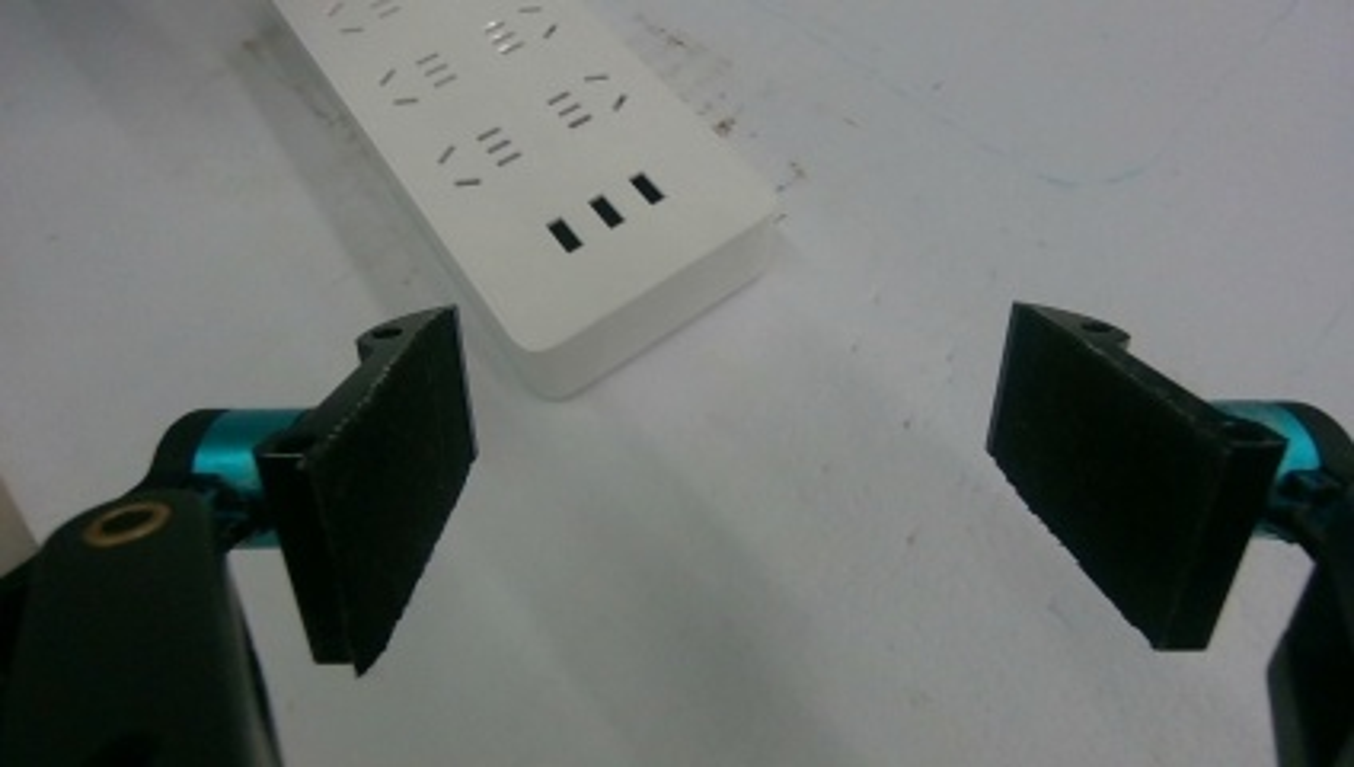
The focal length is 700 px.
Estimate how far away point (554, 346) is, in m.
0.178
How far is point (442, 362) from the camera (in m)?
0.103
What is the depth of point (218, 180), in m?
0.244
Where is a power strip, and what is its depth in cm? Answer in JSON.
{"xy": [595, 209], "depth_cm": 19.6}
